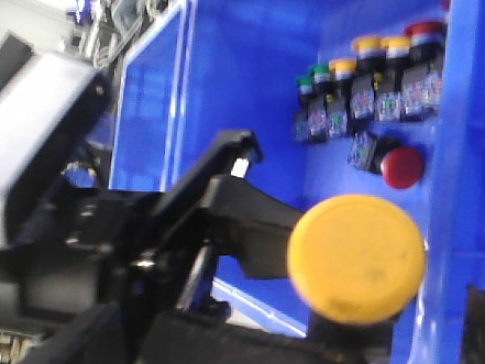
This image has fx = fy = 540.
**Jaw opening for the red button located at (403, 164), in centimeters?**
3.6 centimeters.

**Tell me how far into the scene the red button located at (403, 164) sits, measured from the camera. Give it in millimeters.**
465 millimeters.

